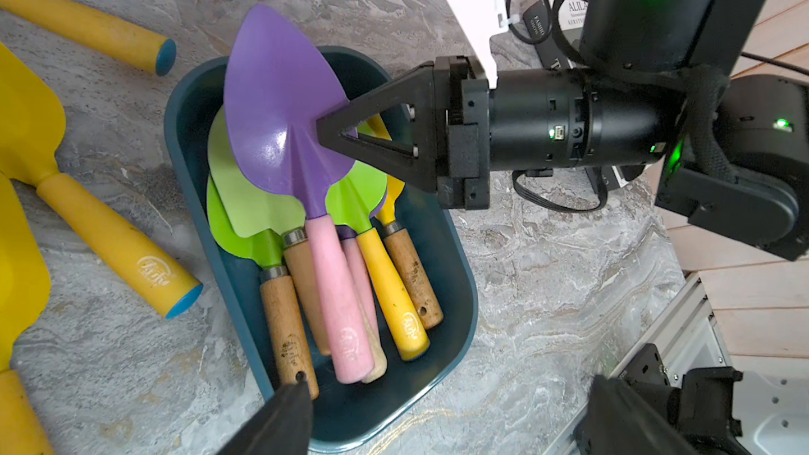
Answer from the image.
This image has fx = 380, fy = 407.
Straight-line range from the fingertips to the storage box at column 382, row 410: 18.4 centimeters.
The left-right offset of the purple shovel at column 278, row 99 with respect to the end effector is 9.2 centimeters to the left.
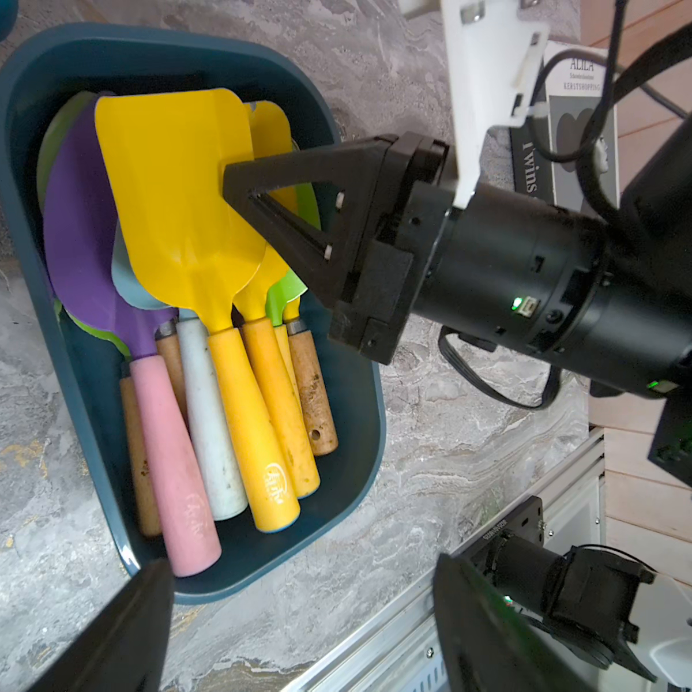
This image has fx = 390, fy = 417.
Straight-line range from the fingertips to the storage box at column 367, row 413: 16.5 centimeters.
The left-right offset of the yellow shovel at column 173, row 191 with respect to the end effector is 5.6 centimeters to the left.
